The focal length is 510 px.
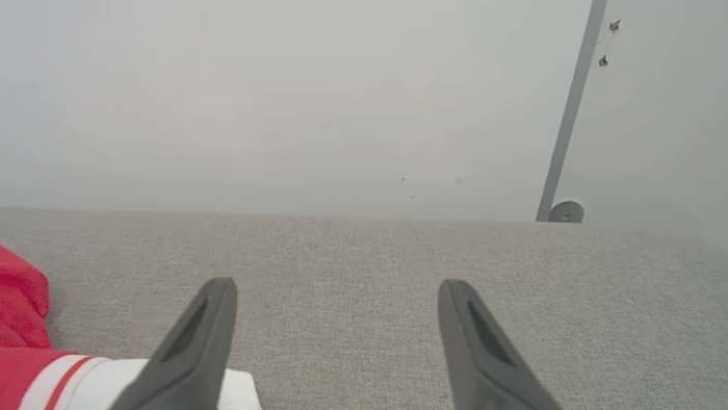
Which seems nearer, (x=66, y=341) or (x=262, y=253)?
(x=66, y=341)

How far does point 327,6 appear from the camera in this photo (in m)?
0.496

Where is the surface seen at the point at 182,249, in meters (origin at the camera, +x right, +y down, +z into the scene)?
(-0.136, 0.033, 0.378)

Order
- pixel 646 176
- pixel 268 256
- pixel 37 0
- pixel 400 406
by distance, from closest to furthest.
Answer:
pixel 400 406 < pixel 268 256 < pixel 37 0 < pixel 646 176

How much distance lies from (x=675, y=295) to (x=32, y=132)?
2.091 feet

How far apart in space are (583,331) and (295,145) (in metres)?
0.354

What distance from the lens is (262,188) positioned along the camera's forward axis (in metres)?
0.600

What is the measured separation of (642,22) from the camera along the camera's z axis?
56.5 cm

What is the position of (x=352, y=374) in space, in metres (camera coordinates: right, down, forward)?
(-0.007, 0.093, 0.284)

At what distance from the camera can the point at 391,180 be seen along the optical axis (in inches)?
23.58

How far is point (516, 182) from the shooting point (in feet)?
1.977

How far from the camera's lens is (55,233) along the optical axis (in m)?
0.392

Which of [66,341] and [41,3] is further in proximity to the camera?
[41,3]

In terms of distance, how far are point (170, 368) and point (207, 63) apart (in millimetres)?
490

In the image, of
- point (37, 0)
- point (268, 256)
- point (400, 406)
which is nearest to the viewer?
point (400, 406)

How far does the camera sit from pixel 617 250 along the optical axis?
41.9 cm

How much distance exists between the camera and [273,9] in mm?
496

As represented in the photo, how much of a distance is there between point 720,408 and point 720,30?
0.456m

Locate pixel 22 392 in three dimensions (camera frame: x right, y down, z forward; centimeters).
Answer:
(-14.2, 7.8, 20.3)

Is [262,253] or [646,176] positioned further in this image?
[646,176]

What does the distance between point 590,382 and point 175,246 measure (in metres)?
0.291

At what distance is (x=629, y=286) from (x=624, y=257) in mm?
38

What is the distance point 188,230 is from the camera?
15.94 inches
